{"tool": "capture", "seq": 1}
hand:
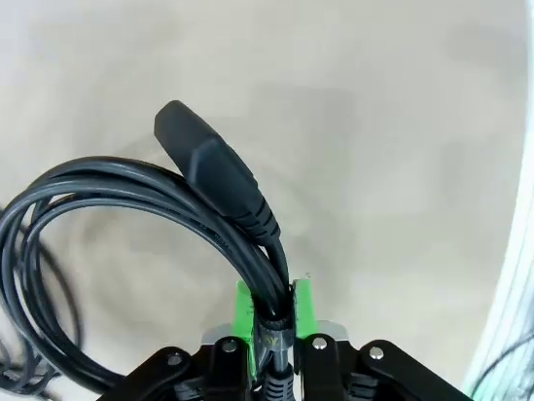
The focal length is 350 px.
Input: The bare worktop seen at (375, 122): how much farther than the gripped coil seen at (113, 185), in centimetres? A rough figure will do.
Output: The offset in depth of the bare worktop seen at (375, 122) relative to the gripped coil seen at (113, 185) is 5cm.
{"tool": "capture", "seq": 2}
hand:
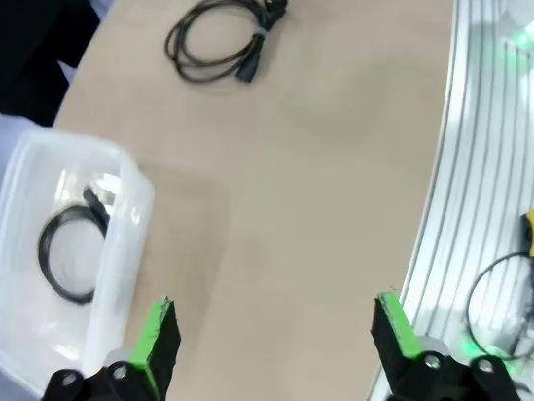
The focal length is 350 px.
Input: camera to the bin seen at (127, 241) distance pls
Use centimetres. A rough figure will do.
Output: The bin seen at (127, 241) is at a depth of 40cm.
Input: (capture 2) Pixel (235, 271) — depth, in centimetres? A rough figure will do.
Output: Measured from the camera, pixel (235, 271) is 45cm away.
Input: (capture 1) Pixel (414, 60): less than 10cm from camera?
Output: no
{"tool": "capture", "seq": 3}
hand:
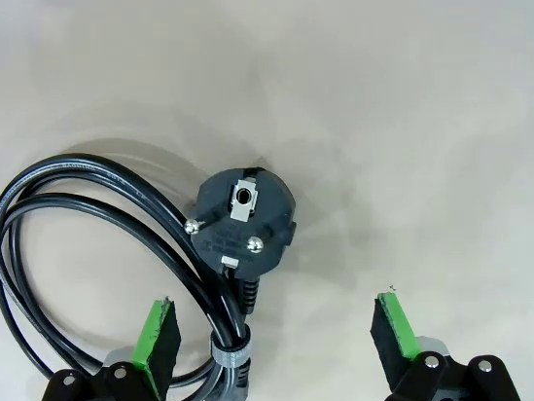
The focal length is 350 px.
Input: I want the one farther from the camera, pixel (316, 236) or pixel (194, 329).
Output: Of pixel (316, 236) and pixel (194, 329), the one sitting further away is pixel (194, 329).
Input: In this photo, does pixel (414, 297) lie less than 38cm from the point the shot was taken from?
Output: yes
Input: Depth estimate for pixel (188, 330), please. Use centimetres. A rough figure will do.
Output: Relative to the camera, pixel (188, 330) sits at a depth of 18cm.
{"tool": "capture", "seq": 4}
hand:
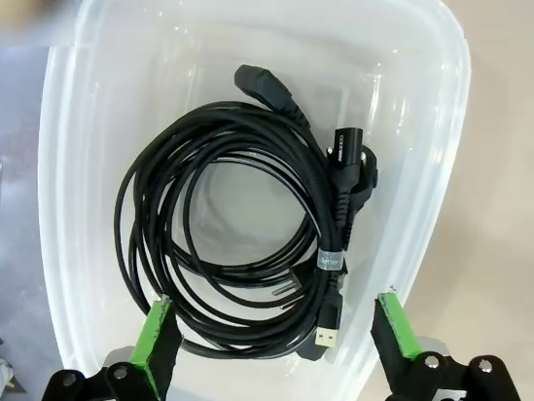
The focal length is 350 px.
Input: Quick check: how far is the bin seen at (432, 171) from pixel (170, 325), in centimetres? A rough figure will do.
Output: Straight-line distance, the bin seen at (432, 171) to pixel (170, 325): 13cm.
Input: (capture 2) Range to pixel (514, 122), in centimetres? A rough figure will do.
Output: Along the camera's viewing axis, pixel (514, 122) is 56cm out.
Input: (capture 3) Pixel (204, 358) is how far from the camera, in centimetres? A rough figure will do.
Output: The distance from the camera to pixel (204, 358) is 19cm.
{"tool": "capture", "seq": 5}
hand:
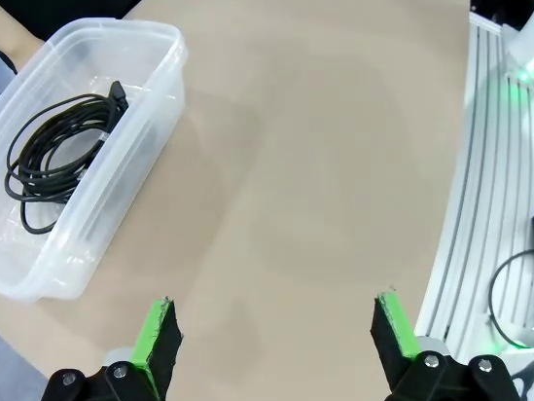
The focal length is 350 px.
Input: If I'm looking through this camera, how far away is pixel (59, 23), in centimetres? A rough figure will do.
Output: The camera's distance to pixel (59, 23) comes out to 55cm.
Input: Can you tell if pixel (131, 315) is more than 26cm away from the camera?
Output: yes
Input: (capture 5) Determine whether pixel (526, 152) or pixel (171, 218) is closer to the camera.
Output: Of pixel (526, 152) and pixel (171, 218), the one in front from the camera's view is pixel (171, 218).
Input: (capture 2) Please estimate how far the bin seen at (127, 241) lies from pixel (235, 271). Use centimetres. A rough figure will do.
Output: The Euclidean distance from the bin seen at (127, 241) to pixel (235, 271) measures 14cm.
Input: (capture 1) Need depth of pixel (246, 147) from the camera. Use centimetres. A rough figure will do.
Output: The distance between the lens and pixel (246, 147) is 17cm.
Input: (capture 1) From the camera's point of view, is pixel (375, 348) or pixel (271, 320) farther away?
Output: For pixel (271, 320) versus pixel (375, 348), the deeper object is pixel (271, 320).
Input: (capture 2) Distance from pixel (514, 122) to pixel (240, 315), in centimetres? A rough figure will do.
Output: The 3D distance between pixel (240, 315) and pixel (514, 122) comes to 61cm.
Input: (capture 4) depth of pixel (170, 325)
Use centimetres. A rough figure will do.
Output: The distance from the camera to pixel (170, 325) is 13cm.
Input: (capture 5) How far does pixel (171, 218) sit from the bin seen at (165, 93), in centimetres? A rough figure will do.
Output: The real-world distance between the bin seen at (165, 93) and pixel (171, 218) is approximately 14cm.
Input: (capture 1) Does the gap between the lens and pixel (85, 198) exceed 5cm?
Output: yes
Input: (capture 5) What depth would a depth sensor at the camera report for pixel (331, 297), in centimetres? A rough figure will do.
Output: Judging by eye, pixel (331, 297) is 35cm from the camera.
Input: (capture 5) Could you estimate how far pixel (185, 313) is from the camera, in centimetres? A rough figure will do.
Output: In camera coordinates, pixel (185, 313) has a depth of 34cm.
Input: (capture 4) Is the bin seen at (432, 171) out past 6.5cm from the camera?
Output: yes
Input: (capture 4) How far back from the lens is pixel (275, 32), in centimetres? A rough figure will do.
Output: The z-distance from the camera to pixel (275, 32) is 23cm.
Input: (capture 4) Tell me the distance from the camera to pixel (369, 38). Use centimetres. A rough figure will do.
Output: Looking through the camera, pixel (369, 38) is about 20cm away.
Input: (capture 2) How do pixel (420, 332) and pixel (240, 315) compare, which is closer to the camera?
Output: Between pixel (420, 332) and pixel (240, 315), the one more in the foreground is pixel (240, 315).
